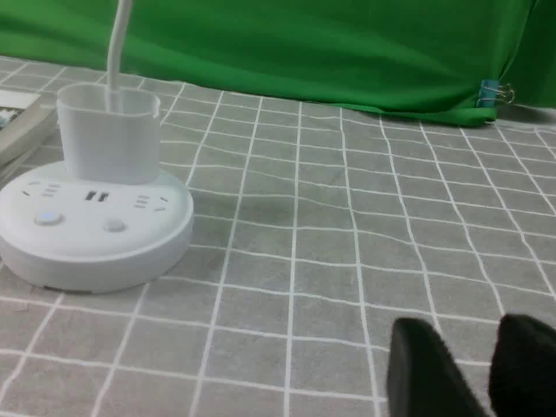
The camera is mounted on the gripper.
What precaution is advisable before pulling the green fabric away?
Release the blue clip first.
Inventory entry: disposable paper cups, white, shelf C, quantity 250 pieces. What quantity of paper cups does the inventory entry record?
250 pieces
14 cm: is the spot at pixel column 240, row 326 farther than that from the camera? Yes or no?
yes
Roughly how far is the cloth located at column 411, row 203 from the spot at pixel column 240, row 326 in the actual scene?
about 22.8 cm
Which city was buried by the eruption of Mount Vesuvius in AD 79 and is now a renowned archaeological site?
The city was Pompeii.
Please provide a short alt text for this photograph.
A white device with a cup-shaped top stands on a grey surface with white grid lines, before a green backdrop.
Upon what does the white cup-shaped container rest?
On a round white base.
